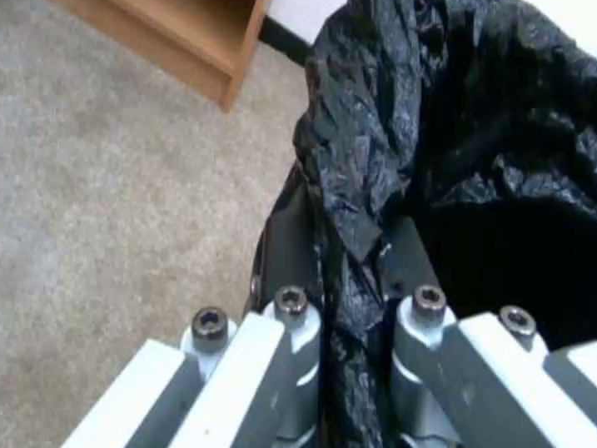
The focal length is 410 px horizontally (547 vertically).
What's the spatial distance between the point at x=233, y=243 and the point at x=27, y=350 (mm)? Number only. 268
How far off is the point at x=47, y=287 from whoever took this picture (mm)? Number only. 423
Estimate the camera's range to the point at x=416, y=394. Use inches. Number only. 3.6
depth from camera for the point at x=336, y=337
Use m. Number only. 0.095
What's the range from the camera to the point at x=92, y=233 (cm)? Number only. 48.3
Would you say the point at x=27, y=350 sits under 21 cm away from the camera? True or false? false
